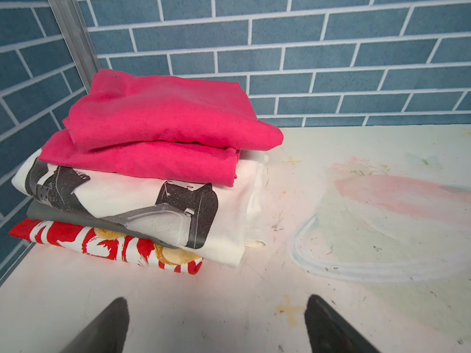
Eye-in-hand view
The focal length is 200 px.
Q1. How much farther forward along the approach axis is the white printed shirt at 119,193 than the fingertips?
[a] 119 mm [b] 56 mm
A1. [a] 119 mm

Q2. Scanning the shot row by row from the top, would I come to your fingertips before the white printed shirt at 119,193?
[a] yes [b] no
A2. [b] no

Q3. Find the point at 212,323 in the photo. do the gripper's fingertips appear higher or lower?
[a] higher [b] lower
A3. [a] higher

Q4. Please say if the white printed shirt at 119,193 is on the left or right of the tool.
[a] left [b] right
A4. [a] left

